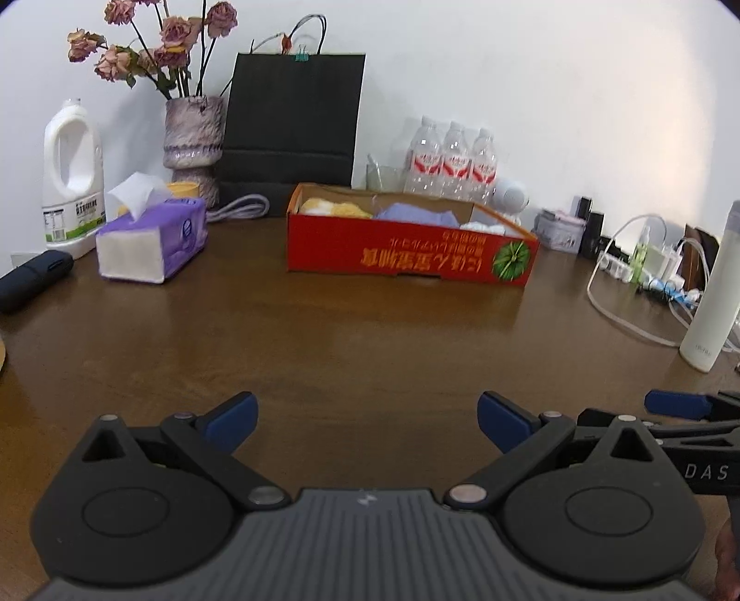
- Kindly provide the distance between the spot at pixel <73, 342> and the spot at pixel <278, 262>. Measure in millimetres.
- My estimate is 260 mm.
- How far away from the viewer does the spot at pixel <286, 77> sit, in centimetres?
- The depth is 51.0 cm.
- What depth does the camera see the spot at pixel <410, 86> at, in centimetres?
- About 60.7 cm from the camera.
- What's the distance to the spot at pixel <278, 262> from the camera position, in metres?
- Maybe 0.416 m.
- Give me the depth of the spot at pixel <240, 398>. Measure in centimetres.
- The camera is 12.2 cm from the spot at pixel <240, 398>.
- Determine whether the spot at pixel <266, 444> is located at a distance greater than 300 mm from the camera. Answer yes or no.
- no
